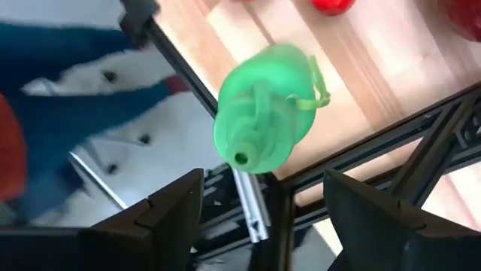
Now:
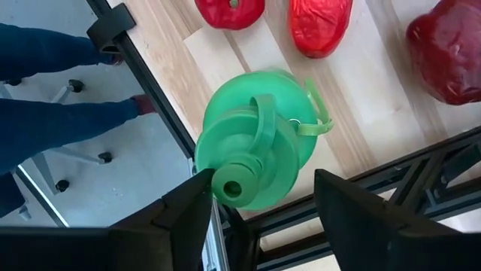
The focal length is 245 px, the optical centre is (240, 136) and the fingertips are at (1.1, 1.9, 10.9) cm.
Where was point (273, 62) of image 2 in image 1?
[293, 25]
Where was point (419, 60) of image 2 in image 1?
[445, 0]
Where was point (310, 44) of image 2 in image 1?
[327, 2]
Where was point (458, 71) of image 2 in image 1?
out of view
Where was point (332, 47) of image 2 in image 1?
[350, 1]
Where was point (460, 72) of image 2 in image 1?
out of view
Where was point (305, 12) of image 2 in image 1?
out of view
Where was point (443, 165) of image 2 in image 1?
[474, 108]
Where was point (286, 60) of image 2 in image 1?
[305, 22]
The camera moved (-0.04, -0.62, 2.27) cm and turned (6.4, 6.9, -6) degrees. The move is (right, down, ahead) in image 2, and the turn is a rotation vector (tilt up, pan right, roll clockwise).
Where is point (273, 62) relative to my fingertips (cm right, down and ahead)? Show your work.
Same point in image 1: (293, 25)
Lens distortion: small
Corrected for the turn = (293, 25) rotated by (-6.4, -6.9, 6) degrees = (270, 63)
Disparity in x = 270 - 273 = -3 px, too small to triangulate
Estimated depth ≈ 26.2 cm
Right of the camera = (x - centre x) · depth / focal length = (273 - 240) · 26.2 / 245 = 3.5 cm
Down from the camera = (y - centre y) · depth / focal length = (62 - 136) · 26.2 / 245 = -7.9 cm
Offset = (right, down, depth) - fingertips = (3.5, -7.9, 26.2) - (1.1, 1.9, 10.9) = (2.4, -9.8, 15.3) cm
Between the fingers? no
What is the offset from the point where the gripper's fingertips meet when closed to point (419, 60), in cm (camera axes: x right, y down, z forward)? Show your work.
Same point in image 1: (445, 0)
Lens distortion: small
Corrected for the turn = (445, 0) rotated by (-6.4, -6.9, 6) degrees = (401, 61)
Disparity in x = 401 - 419 = -18 px
Pixels from centre = 401 - 240 = 161 px
Depth = (focal length · move right - pixels from centre · move ahead) / disparity = (245 · (-0.04) - 161 · 2.27) / (-18) = (-9.8 - 365.47) / (-18) = -375.27 / (-18) = 20.8 cm
Right of the camera ≈ 15.4 cm
Down from the camera ≈ -6.5 cm
Offset = (right, down, depth) - fingertips = (15.4, -6.5, 20.8) - (1.1, 1.9, 10.9) = (14.3, -8.4, 9.9) cm
Between the fingers? no
